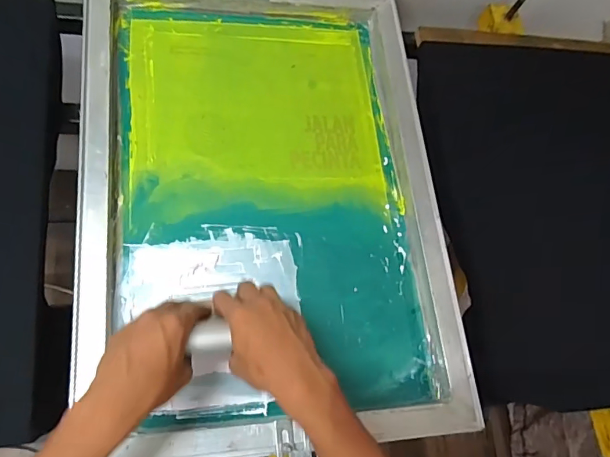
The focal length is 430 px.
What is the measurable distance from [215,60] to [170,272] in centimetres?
32.8

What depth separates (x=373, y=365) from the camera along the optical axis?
54.0 cm

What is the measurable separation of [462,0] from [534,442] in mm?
1123

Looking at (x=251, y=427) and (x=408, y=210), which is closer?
(x=251, y=427)

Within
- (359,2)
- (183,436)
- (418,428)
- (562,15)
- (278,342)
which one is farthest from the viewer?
(562,15)

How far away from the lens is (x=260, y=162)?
608 mm

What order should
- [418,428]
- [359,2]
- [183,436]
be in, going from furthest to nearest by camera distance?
[359,2] → [418,428] → [183,436]

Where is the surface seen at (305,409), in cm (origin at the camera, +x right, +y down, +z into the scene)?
(0.0, 14.7, 33.9)

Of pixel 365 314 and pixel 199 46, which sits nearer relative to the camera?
pixel 365 314

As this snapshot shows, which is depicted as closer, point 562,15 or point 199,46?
point 199,46

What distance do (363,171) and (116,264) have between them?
359mm

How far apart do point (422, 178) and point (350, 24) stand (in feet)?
0.962

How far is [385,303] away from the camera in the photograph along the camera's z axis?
1.873 ft

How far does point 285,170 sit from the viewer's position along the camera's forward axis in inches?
24.11

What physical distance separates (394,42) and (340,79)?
105mm

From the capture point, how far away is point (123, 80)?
0.611 metres

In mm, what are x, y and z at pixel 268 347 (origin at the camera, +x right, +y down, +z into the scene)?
(-32, 102, 361)

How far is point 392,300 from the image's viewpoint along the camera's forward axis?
0.574m

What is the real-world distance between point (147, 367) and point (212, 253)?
221 millimetres

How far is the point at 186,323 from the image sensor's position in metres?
0.378

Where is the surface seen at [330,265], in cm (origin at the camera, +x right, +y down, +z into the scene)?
(3.3, 5.1, 57.4)

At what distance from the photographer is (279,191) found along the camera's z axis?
0.597m

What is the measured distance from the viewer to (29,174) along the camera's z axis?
582 millimetres
